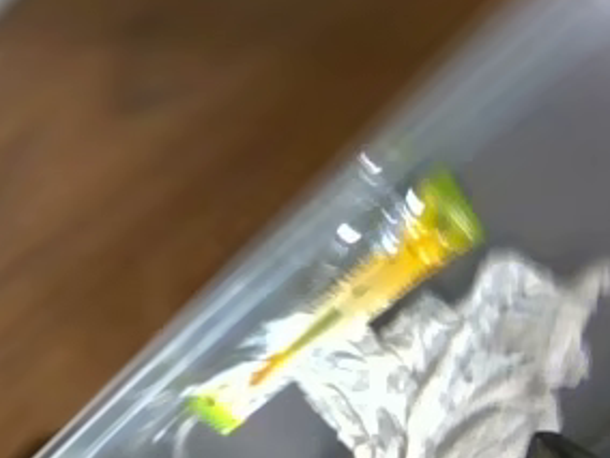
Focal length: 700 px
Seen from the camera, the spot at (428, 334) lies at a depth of 27.5 cm.
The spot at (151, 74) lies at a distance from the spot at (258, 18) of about 5.6 cm.
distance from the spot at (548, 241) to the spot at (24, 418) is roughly 24.5 cm
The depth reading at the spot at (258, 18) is 32.0 cm.
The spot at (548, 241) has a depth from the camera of 28.7 cm.
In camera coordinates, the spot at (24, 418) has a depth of 31.8 cm.
